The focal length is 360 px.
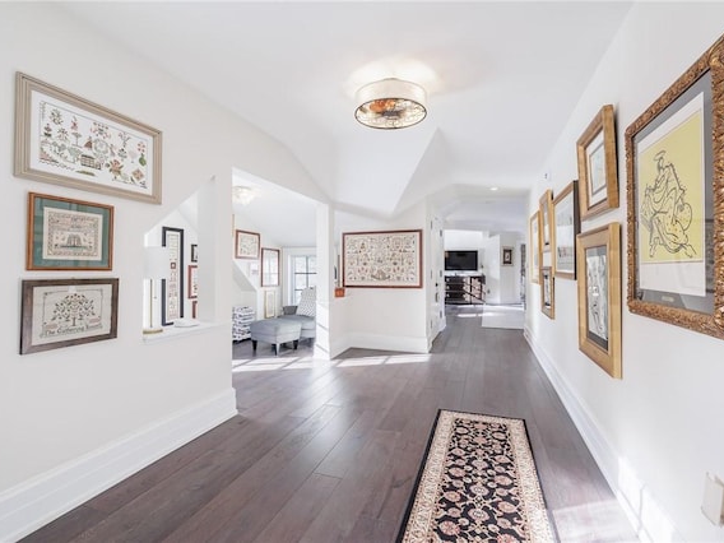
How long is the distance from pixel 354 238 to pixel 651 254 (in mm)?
4283

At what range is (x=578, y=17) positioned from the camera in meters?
1.74

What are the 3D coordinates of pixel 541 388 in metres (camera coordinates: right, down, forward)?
(1.73, 1.13, 3.45)

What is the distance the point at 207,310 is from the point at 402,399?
71.5 inches

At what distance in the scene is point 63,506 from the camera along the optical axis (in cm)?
178

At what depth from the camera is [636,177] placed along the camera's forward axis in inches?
61.9

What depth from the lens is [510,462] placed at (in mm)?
2147

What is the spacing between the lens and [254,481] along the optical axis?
2.01 meters

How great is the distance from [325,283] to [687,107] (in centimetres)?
398

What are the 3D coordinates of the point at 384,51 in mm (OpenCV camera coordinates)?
(128, -1235, 2036)

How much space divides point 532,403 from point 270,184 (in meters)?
3.05

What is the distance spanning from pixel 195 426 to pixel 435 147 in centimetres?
309

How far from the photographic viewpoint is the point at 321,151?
365cm

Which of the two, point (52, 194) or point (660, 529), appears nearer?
point (660, 529)

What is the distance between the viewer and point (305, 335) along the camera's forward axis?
5.59m

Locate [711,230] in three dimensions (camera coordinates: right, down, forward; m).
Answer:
(1.06, -0.13, 1.07)

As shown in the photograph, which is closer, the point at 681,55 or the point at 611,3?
the point at 681,55

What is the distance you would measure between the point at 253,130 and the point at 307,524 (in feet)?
9.34

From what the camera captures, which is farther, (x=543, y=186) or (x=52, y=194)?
(x=543, y=186)

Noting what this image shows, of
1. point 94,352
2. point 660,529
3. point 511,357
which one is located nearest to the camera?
point 660,529

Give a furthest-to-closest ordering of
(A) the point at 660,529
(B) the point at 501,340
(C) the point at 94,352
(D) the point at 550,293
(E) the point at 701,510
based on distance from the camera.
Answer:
(B) the point at 501,340 > (D) the point at 550,293 > (C) the point at 94,352 > (A) the point at 660,529 > (E) the point at 701,510

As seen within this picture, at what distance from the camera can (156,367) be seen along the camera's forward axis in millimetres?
2315

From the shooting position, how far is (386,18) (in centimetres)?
177
